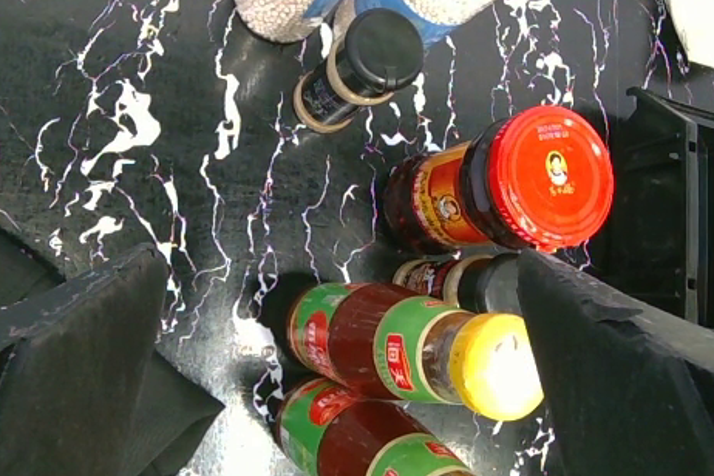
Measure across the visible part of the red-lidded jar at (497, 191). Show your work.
Real span ≈ 5.8 cm
Endpoints: (496, 122), (499, 244)
Span in pixels = sqrt((499 - 496)^2 + (244 - 122)^2) = 122 px
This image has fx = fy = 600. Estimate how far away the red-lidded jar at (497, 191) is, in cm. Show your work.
Depth = focal length * real span / span in pixels = 600 * 5.8 / 122 = 28.5 cm
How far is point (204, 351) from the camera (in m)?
0.34
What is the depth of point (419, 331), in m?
0.22
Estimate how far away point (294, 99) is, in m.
0.37
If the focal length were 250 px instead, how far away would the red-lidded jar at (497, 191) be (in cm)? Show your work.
Depth = focal length * real span / span in pixels = 250 * 5.8 / 122 = 11.9 cm
